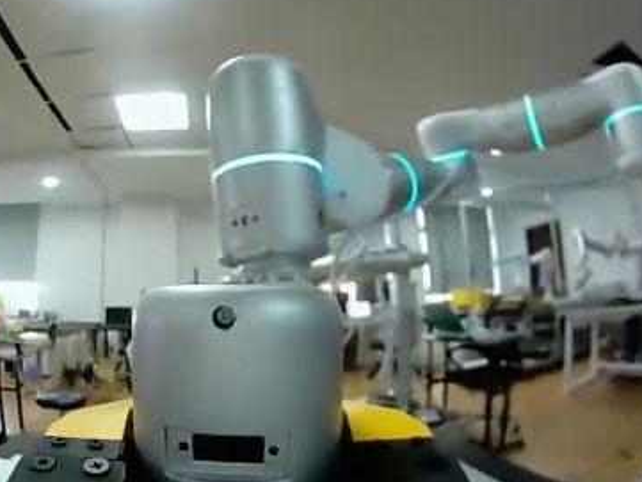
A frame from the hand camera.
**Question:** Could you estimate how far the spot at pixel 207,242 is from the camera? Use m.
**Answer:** 4.89m

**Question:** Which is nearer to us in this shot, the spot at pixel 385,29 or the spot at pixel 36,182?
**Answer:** the spot at pixel 385,29

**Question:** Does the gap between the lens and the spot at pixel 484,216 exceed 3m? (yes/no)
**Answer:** yes

